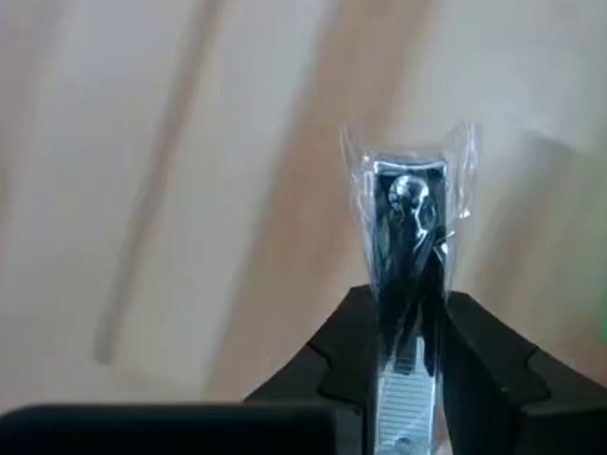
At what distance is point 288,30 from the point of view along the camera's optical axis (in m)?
0.180

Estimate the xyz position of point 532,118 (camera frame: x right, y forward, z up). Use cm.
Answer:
(9.2, 18.2, 4.4)

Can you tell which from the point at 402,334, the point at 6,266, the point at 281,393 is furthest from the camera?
the point at 6,266

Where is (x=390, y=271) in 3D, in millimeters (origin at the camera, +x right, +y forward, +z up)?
(18, 95, -9)

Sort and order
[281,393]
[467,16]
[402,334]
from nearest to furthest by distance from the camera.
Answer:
[281,393] → [402,334] → [467,16]

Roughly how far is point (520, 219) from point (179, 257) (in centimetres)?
13.8

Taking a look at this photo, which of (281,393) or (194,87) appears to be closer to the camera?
(281,393)

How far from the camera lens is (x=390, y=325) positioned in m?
0.096

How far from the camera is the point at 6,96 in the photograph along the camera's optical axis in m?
0.187

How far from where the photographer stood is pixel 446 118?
0.183 metres

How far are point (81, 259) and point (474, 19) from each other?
0.177 meters

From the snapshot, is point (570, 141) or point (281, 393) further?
point (570, 141)

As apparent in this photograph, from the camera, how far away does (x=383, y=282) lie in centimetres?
9.6

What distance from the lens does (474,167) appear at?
18.5 centimetres

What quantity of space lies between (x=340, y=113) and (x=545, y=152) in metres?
0.085

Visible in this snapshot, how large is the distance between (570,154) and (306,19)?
11.8cm

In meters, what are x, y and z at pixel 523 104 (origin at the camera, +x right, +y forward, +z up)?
(0.088, 0.181, 0.049)

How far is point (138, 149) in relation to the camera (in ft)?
0.619

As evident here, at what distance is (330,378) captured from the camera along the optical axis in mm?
65

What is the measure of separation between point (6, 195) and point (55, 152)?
25mm

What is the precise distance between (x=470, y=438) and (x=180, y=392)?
15.2 cm

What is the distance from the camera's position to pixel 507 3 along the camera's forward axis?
176mm

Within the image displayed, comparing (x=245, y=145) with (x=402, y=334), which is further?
(x=245, y=145)
